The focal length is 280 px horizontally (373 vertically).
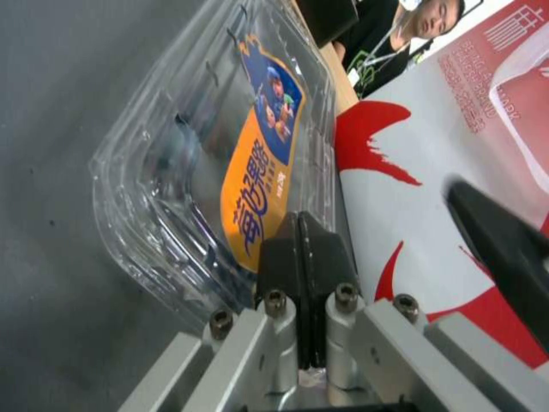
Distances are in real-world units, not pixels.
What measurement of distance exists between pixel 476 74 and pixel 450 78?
0.078 ft

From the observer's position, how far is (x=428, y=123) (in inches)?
11.51

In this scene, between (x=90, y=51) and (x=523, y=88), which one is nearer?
(x=90, y=51)

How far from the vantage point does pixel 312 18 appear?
0.48 metres

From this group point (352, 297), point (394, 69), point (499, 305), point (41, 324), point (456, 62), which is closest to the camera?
point (41, 324)

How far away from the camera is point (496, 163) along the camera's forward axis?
23.9 cm

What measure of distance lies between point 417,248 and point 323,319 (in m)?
0.20

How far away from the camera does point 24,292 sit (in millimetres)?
73

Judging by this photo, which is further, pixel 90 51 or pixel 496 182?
pixel 496 182

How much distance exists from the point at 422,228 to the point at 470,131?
0.08 m

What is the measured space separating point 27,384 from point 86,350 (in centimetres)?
1.4

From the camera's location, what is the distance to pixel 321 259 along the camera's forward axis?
0.384 ft

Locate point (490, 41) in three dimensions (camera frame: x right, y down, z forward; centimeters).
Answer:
(22.2, -12.9, 28.3)

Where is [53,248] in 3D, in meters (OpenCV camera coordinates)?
(-0.065, 0.008, 0.082)

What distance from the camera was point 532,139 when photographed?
0.731ft

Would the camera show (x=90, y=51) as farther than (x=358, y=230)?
No

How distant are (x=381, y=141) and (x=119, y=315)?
299 mm

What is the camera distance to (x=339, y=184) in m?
0.35

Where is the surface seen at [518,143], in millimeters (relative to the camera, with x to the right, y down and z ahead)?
(203, -41, 230)

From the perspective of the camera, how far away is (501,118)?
24.6 centimetres

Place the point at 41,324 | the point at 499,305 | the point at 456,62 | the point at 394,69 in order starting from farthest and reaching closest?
the point at 394,69, the point at 456,62, the point at 499,305, the point at 41,324

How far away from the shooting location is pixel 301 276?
0.11 m
